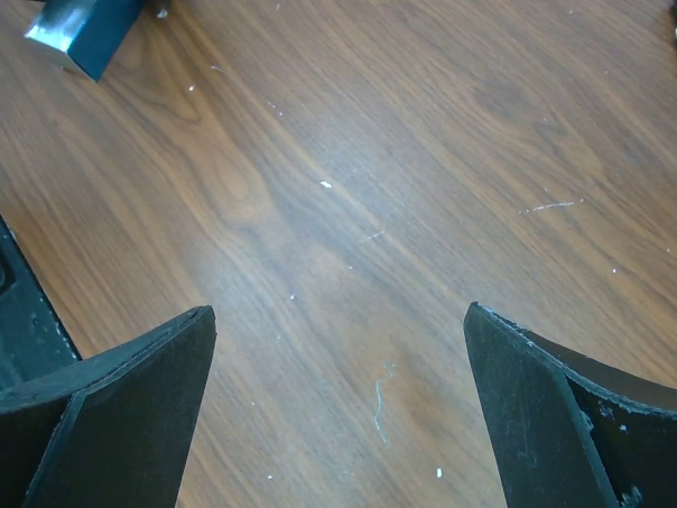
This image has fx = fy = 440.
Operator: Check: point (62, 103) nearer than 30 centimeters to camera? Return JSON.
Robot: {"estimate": false}
